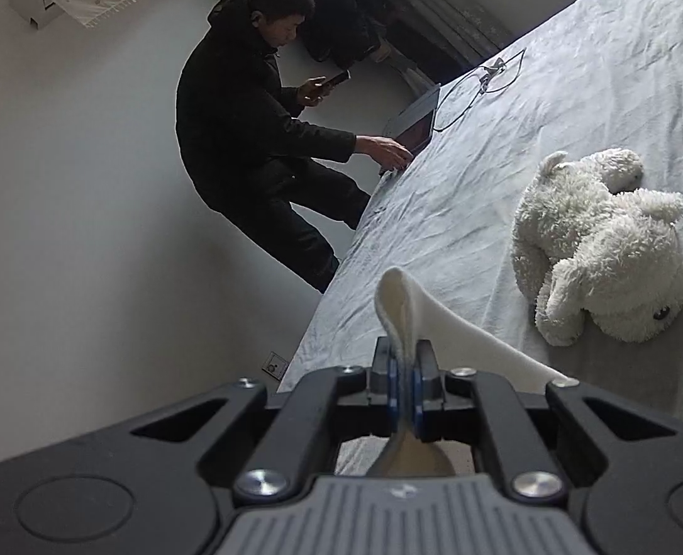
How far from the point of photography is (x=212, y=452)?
2.69 inches

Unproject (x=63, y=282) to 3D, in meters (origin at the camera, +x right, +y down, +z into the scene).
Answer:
(-1.045, 0.040, 1.528)

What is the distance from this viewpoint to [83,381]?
1.51 meters

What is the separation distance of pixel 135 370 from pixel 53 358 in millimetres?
325

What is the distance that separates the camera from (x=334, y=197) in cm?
169.9

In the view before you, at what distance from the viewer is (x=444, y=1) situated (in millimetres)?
2022

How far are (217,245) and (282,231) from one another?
38.7 centimetres

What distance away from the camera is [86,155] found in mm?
1620

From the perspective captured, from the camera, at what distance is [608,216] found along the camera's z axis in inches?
16.81

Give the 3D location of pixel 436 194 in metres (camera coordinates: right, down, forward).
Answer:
(0.223, -0.197, 1.082)

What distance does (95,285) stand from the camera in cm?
159.0

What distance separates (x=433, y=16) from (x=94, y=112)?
67.57 inches

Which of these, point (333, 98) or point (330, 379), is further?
point (333, 98)

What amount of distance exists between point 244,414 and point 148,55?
2.16m

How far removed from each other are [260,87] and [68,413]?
4.359 ft

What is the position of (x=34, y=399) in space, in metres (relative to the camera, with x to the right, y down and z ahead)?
(-1.124, 0.463, 1.394)

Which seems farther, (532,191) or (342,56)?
(342,56)

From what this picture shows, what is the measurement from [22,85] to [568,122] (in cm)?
198.0

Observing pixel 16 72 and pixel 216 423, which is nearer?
pixel 216 423

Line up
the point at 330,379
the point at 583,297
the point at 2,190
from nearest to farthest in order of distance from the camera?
the point at 330,379, the point at 583,297, the point at 2,190

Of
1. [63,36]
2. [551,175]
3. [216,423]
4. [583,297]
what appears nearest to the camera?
[216,423]

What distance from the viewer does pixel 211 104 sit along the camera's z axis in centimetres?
138.1

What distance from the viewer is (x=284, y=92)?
4.967 feet
